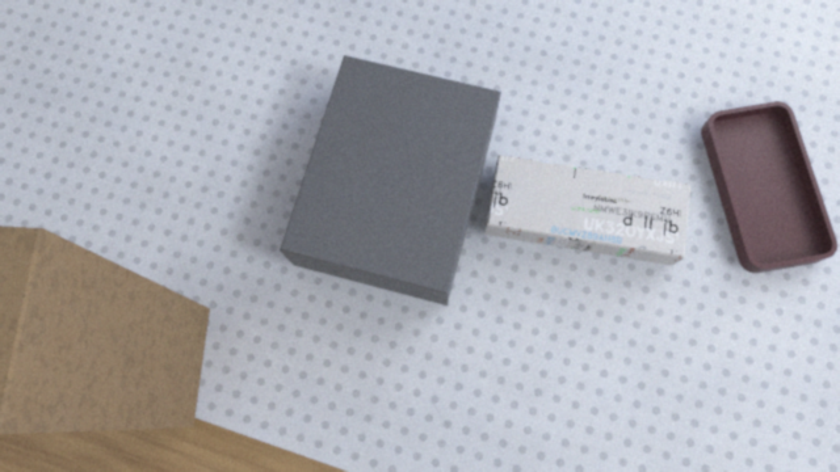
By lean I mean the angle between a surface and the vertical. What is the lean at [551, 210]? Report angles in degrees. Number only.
90
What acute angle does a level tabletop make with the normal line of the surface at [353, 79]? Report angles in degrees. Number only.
90
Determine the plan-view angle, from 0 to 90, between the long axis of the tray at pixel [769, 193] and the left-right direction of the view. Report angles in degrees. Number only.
80
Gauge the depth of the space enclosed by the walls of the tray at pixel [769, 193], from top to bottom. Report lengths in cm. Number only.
0.8
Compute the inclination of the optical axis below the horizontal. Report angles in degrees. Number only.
75
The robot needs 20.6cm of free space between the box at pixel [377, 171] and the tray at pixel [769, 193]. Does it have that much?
no
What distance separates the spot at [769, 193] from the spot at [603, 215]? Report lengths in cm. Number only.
8.5
